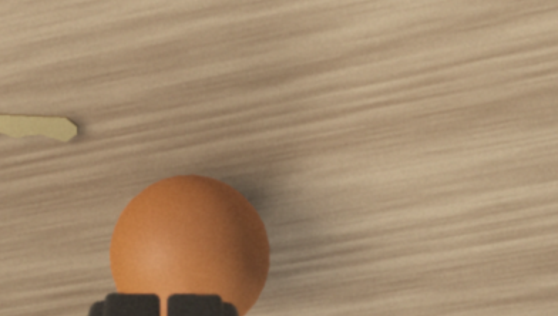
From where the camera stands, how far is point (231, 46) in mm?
201

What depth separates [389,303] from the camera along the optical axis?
229 mm

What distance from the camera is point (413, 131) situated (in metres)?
0.21

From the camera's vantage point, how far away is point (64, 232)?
215 millimetres

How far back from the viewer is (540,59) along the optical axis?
0.683 feet

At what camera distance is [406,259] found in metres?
0.22

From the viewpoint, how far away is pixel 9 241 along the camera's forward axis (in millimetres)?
215
